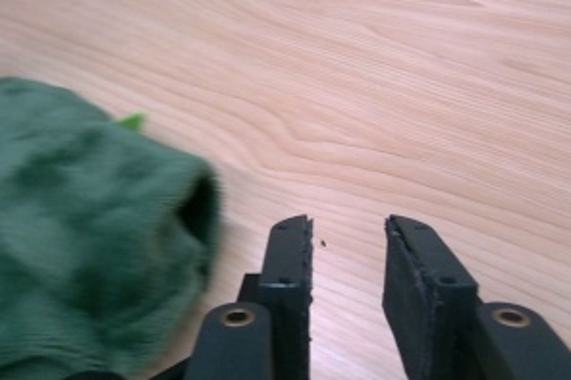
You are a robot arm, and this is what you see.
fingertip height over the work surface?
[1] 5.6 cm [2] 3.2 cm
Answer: 1
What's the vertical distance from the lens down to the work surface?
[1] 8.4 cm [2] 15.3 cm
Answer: 2
